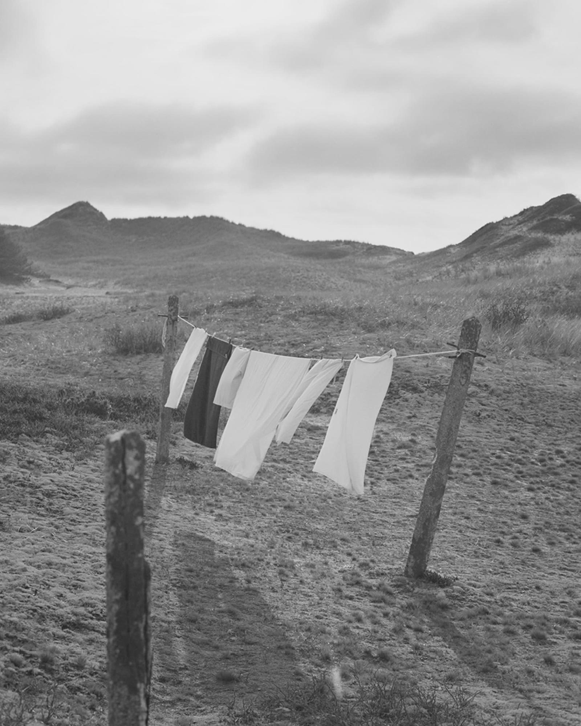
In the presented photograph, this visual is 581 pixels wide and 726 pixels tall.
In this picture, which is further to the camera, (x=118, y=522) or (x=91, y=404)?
(x=91, y=404)

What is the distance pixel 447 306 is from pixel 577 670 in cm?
1815

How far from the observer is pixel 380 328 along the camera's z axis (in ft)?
63.2

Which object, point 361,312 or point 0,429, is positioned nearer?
point 0,429

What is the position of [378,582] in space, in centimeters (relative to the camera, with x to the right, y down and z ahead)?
(89, 224, 734)

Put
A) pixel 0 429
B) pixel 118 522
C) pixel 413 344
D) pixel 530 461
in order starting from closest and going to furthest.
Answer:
1. pixel 118 522
2. pixel 0 429
3. pixel 530 461
4. pixel 413 344

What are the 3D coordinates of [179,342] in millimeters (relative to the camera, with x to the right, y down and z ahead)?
(-2965, -537, 19203)

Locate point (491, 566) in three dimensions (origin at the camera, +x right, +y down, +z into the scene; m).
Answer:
(2.29, 2.31, 8.18)

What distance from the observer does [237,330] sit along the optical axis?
20.3m

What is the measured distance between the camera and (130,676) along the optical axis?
3.21 metres

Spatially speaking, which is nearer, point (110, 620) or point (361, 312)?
point (110, 620)

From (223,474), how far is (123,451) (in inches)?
295

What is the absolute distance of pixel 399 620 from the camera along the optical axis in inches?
255

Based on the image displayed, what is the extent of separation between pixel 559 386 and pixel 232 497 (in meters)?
8.66

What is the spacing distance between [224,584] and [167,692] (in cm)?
200

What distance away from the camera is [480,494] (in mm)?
10688

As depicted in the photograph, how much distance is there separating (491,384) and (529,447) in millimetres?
2831

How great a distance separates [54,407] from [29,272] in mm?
43878

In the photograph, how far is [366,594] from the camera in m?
7.04

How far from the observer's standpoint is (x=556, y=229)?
5353 cm

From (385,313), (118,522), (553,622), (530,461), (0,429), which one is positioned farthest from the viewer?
(385,313)

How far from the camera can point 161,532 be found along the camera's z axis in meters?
7.90

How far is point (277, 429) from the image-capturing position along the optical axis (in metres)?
8.23
